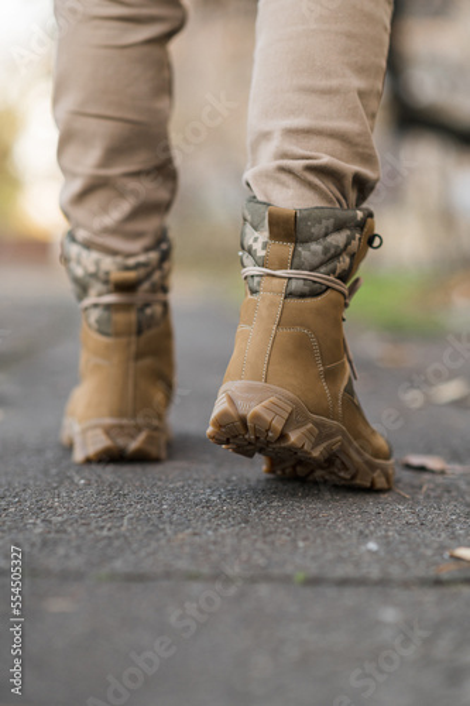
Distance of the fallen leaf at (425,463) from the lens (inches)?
Roughly 54.2 inches.
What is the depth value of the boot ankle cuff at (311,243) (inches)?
Roughly 44.7 inches.
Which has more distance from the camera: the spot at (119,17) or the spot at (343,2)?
The spot at (119,17).
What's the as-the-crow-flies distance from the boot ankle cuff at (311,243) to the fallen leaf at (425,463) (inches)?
Roughly 14.5 inches.
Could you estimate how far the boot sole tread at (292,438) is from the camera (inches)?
Roughly 43.2 inches.
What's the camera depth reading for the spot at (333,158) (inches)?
Roughly 44.6 inches.
